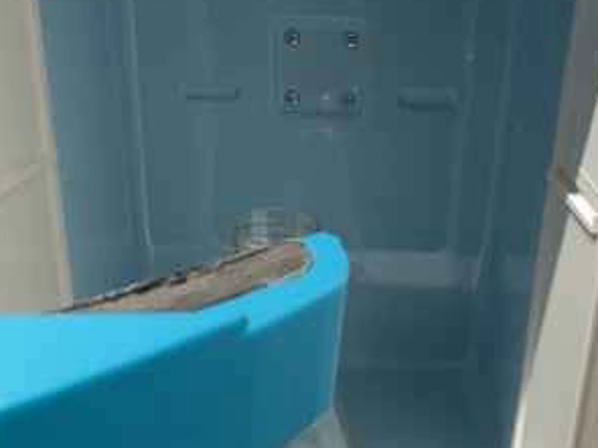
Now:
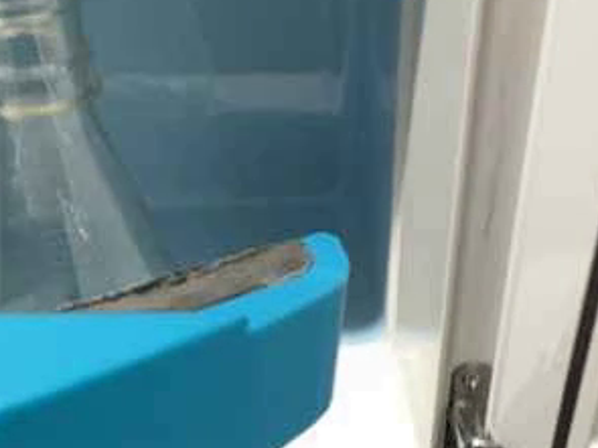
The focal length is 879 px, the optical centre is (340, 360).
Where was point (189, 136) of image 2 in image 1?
[348, 306]
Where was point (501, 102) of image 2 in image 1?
out of view
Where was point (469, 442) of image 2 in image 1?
out of view
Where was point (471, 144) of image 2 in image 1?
[590, 354]
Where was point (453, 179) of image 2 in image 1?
[575, 375]
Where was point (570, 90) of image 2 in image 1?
out of view
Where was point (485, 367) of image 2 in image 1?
out of view
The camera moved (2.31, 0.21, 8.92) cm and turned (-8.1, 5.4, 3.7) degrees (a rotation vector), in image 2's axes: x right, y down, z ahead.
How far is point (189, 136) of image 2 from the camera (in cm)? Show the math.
Match in image 1: (348, 306)
Lens distortion: small
Corrected for the turn = (348, 306) rotated by (8.1, -5.4, -3.7) degrees = (257, 181)
Disparity in x = 257 - 189 = 68 px
Pixels from centre = 257 - 340 = -83 px
Depth = (focal length * move right - pixels from centre * move ahead) / disparity = (879 * 2.31 - (-83) * 8.92) / 68 = (2030.49 - (-740.36)) / 68 = 2770.85 / 68 = 40.7 cm
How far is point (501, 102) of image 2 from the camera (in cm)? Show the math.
Match in image 1: out of view, so can't triangulate
Depth by eye ≈ 20.1 cm
